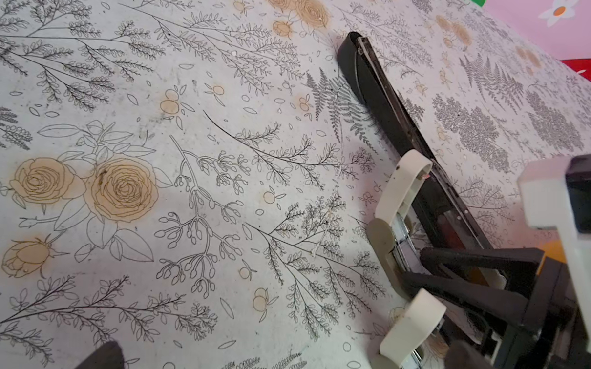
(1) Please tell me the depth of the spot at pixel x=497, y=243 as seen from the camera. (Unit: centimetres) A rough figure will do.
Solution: 36 cm.
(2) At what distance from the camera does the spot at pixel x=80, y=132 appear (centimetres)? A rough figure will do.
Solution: 20 cm.
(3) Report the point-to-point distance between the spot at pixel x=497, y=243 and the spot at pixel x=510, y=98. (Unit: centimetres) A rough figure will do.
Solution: 26 cm.
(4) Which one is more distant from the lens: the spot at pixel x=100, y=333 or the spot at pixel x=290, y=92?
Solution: The spot at pixel x=290, y=92.
